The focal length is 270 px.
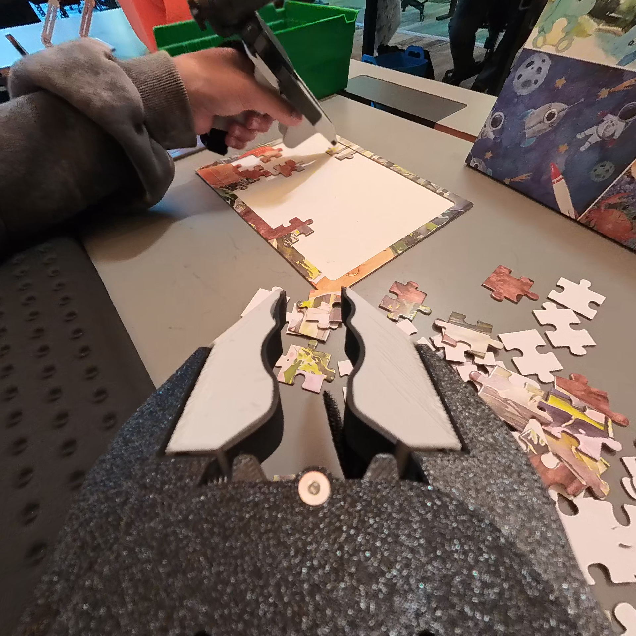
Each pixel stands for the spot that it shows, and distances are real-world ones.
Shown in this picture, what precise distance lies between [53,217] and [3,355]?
148 millimetres

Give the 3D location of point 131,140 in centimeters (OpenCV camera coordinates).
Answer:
(-17.0, -16.2, 24.4)

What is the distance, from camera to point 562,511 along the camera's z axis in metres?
0.148

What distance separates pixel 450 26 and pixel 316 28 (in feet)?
6.893

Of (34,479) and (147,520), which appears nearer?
(147,520)

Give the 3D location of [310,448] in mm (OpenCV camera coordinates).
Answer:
(-5, 84, 172)

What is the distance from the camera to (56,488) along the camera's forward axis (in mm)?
148

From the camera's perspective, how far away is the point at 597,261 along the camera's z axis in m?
0.250

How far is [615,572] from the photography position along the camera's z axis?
0.133 m

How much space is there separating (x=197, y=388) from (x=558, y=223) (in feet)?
1.230

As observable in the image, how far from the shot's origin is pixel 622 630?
0.123 m

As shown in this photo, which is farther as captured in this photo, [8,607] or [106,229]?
[106,229]

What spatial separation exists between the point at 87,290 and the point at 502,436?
31.0 cm

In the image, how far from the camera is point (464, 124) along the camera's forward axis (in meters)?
0.422

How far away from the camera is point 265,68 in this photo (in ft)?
0.878

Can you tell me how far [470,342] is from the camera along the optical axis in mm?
205

